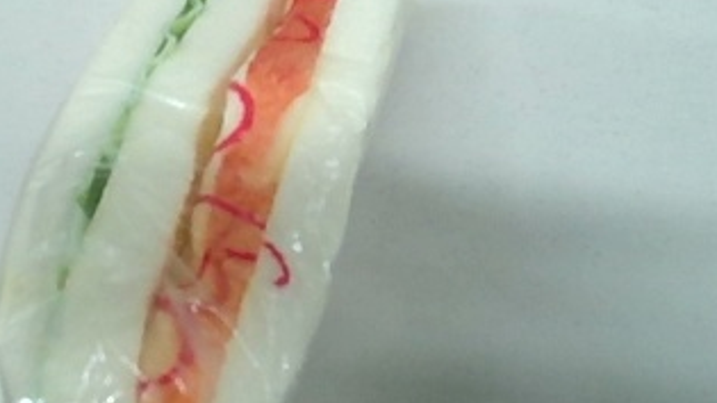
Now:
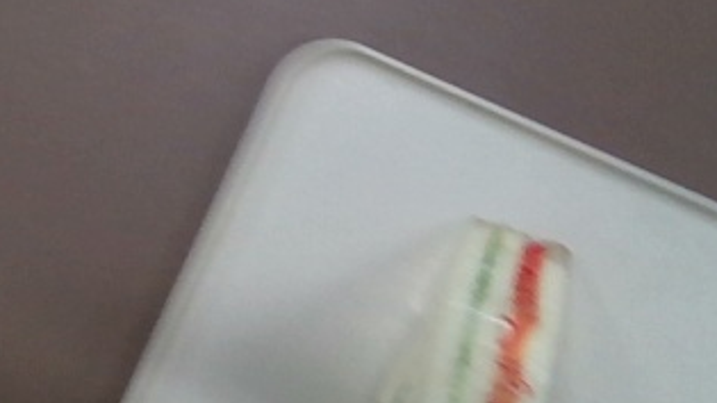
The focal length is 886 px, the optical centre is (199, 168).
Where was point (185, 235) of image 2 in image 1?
out of view
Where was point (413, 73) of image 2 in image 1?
out of view
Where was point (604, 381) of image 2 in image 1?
[545, 107]
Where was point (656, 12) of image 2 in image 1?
out of view
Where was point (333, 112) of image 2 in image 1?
out of view
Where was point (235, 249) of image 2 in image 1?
out of view
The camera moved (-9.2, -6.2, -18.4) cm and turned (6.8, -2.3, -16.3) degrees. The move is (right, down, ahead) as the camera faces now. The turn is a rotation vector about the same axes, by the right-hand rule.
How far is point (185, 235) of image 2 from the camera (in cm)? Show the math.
In image 1: out of view, so can't triangulate
Estimated depth ≈ 45.9 cm
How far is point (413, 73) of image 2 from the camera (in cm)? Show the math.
In image 1: out of view, so can't triangulate
Estimated depth ≈ 43.3 cm
